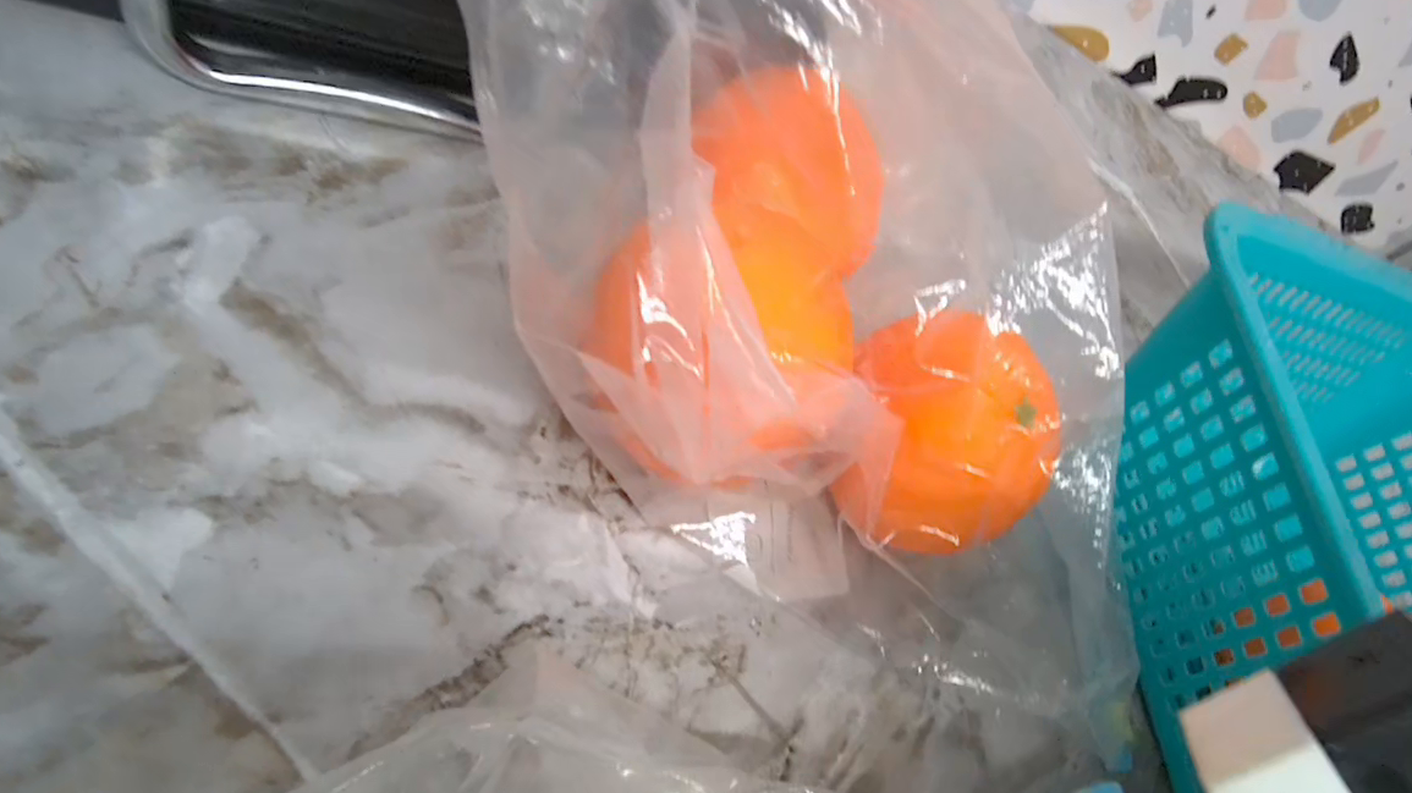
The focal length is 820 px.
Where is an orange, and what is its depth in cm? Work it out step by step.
Position in the image: (962, 380)
Endpoints: (932, 553), (974, 314)
Apparent span = √((974 − 932)² + (553 − 314)²) = 243 px
Physical span ≈ 7.0 cm
Depth = focal length × physical span / apparent span = 820 × 7.0 / 243 = 23.6 cm
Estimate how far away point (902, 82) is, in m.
0.217
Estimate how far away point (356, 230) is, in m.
0.229
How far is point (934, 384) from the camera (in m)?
0.230
